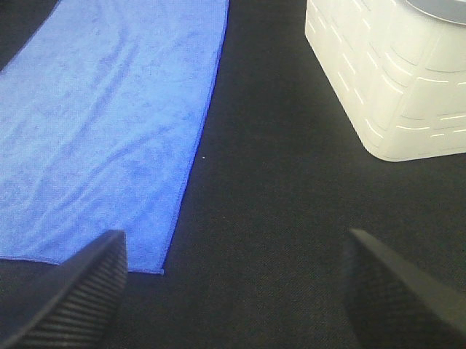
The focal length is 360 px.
- In the direction the gripper is pointing, how far off is the towel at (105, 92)?
- around 39.1 cm
- How big is the sideways gap from the hand to the towel, and which way?
- left: 16.1 cm
